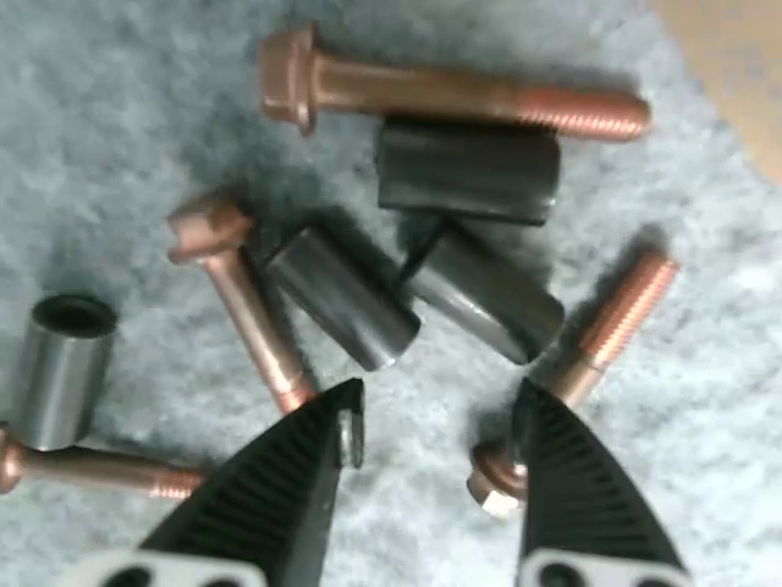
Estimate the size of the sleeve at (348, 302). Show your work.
Actual size ≈ 3.4 cm
Edges: (286, 243), (402, 353)
Size in pixels = sqrt((402 - 286)^2 + (353 - 243)^2) = 160 px
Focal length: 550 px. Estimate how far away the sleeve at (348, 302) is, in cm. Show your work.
Distance from the camera = focal length * actual size / size in pixels = 550 * 3.4 / 160 = 11.7 cm
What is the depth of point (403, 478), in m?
0.153
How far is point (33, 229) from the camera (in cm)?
12.6
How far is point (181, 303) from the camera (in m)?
0.133
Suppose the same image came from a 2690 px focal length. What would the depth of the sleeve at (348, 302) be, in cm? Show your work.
Distance from the camera = focal length * actual size / size in pixels = 2690 * 3.4 / 160 = 57.2 cm
